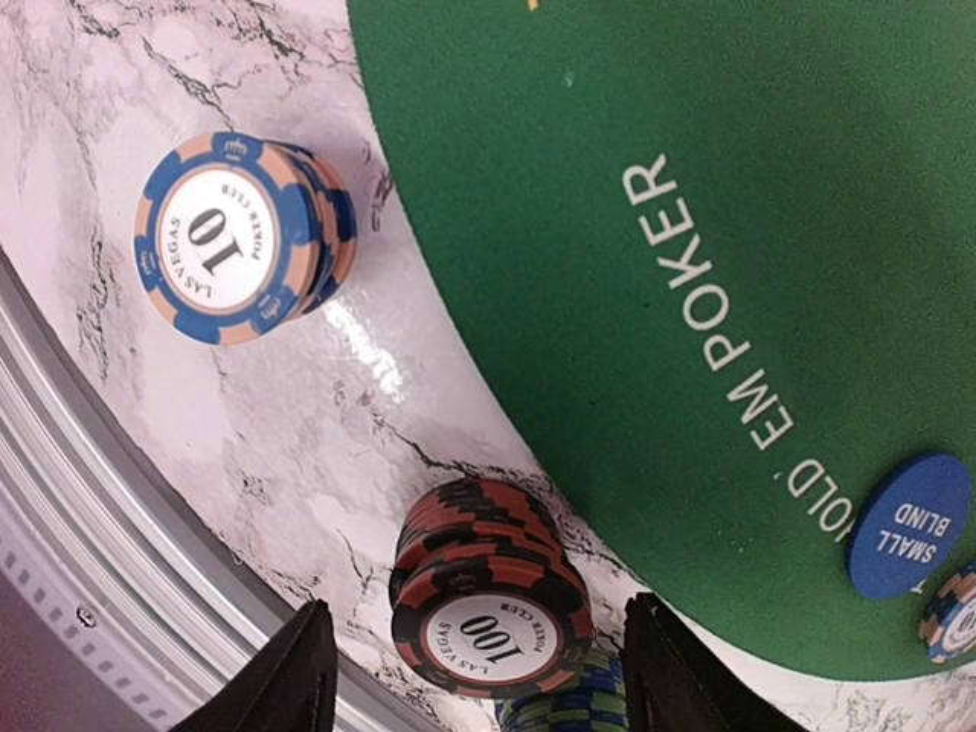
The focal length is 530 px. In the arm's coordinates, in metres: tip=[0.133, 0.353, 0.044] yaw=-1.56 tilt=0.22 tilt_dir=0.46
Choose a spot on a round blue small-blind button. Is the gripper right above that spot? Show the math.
Round blue small-blind button: at (909, 526)
Spot straight below the gripper: (481, 628)
Gap right in the picture ~ 0.120 m
Gap up in the picture ~ -0.001 m
Picture right, in the arm's axes = (cos(yaw), sin(yaw)) = (cos(-1.56), sin(-1.56)) = (0.011, -1.000)
Picture up, in the arm's axes = (-sin(yaw), cos(yaw)) = (1.000, 0.011)
Move = gap right * picture right + gap up * picture up = 0.120 * (0.011, -1.000) + (-0.001) * (1.000, 0.011) = (0.000, -0.120) m
New position = tip + move = (0.133, 0.353) + (0.000, -0.120) = (0.133, 0.233) m
Distance to move = sqrt(0.000**2 + (-0.120)**2) = 0.120 m
Lined up (within 0.02 m)? 0.120 >= 0.02, so no
